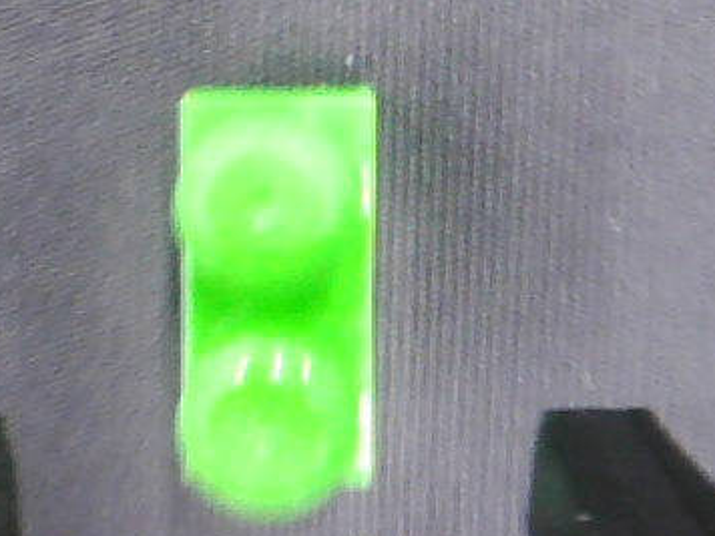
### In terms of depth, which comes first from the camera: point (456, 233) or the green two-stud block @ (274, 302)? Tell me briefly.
The green two-stud block @ (274, 302), by the look of it.

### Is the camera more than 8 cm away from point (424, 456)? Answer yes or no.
Yes.

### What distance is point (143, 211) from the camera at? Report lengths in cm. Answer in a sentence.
That's 18.1 cm.

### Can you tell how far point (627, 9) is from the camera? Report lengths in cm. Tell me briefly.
Somewhere near 16.9 cm.

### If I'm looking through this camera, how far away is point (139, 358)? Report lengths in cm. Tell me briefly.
Close to 18.7 cm.

